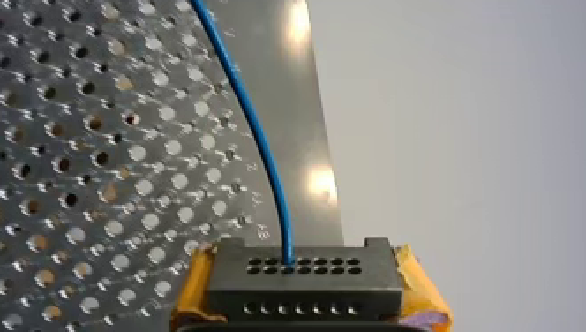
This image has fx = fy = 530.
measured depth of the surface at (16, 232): 11.3 in
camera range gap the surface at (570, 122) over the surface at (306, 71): 2.6 in
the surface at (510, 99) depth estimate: 14.9 in
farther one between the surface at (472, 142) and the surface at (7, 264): The surface at (472, 142)
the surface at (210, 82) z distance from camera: 12.2 in
